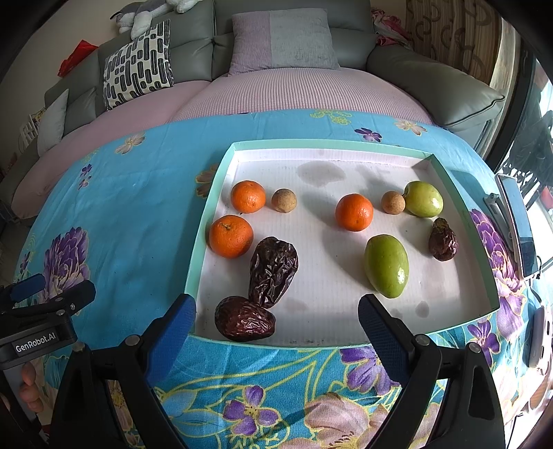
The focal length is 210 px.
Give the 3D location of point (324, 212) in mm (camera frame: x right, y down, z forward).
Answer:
(50, -26, 214)

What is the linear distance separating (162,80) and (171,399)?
1001mm

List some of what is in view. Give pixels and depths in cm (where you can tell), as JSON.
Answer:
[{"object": "tray", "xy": [345, 343]}, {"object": "smaller dark date", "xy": [442, 239], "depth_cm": 15.6}, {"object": "oval green fruit", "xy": [387, 265], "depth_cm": 14.4}, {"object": "small tan round fruit", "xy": [284, 200], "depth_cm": 19.9}, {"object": "rounder pale-green fruit", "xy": [423, 199], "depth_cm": 17.9}, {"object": "black-and-white patterned cushion", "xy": [138, 67]}]

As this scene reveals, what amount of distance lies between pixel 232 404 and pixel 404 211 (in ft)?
0.833

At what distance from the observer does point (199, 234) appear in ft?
0.582

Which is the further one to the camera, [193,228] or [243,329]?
[193,228]

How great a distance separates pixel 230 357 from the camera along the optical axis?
14.6 centimetres

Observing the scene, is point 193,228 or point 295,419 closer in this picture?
point 295,419

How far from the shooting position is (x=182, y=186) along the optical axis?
0.858 feet

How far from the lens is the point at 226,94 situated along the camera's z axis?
0.456m

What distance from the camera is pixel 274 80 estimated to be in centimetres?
47.7

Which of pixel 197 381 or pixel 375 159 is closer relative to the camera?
pixel 197 381

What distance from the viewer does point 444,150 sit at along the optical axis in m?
0.285

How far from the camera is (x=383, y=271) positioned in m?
0.145

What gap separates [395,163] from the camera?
25.3cm

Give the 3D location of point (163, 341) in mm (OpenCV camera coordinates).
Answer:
(-44, 41, 68)

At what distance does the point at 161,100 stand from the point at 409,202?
787mm

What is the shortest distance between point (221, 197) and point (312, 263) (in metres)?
0.119
